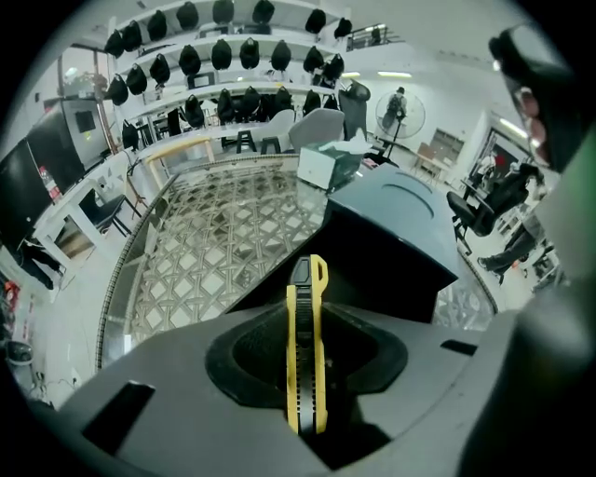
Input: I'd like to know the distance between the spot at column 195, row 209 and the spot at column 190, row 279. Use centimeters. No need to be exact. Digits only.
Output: 15
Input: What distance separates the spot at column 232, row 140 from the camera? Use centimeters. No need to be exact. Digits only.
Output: 179
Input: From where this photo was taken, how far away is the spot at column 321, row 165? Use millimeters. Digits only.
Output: 252
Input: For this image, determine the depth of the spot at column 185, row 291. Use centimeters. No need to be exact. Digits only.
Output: 14
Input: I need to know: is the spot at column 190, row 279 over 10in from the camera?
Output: no
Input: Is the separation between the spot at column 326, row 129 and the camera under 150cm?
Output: yes
